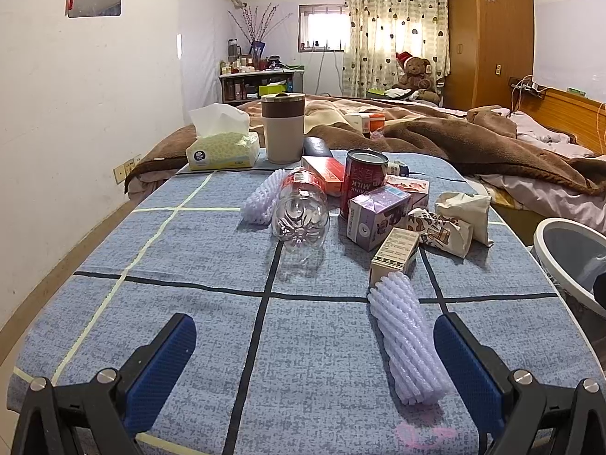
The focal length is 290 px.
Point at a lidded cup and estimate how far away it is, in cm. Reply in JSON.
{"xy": [283, 127], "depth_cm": 51.6}
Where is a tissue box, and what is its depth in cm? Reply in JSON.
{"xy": [223, 148], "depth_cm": 51.2}
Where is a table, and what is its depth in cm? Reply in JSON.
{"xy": [207, 331], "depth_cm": 21.3}
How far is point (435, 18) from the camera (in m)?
1.997
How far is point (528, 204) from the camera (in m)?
0.694
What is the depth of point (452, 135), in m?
0.790
